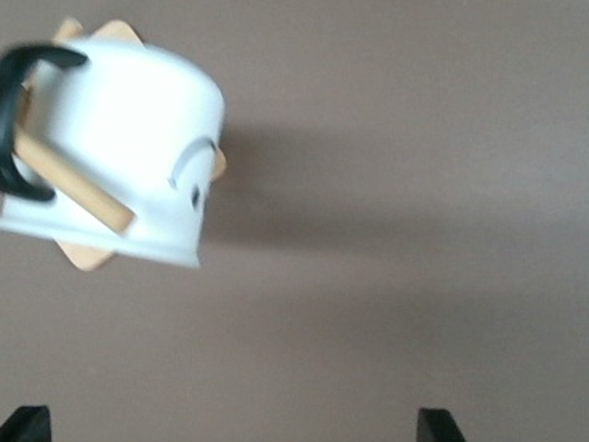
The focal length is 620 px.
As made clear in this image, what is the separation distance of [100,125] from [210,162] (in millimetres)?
58

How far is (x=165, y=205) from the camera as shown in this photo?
0.261 metres

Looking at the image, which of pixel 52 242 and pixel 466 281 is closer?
pixel 52 242

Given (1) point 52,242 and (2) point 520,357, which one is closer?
(1) point 52,242

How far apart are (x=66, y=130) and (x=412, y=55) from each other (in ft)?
1.272

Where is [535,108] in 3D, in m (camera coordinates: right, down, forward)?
(0.221, -0.104, 0.573)

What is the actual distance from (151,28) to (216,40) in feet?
0.190

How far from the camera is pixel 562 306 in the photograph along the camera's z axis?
58.6cm

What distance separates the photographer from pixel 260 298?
1.824 ft

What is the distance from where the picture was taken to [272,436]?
56.4 cm

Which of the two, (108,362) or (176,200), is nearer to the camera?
(176,200)

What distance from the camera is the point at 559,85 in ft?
1.886

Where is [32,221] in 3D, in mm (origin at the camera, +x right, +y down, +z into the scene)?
(-107, 0, 250)

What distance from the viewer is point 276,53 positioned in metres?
0.546

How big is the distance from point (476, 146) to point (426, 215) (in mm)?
78

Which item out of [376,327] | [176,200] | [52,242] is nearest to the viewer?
[176,200]

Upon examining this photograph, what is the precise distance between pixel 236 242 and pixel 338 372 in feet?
0.492

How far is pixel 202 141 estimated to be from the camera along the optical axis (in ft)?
0.902

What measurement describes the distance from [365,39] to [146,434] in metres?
0.404

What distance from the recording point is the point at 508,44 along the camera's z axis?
568mm

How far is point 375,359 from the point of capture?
1.870 feet

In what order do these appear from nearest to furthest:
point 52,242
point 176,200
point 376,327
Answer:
point 176,200
point 52,242
point 376,327

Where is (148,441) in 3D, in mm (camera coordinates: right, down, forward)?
(-131, 196, 552)
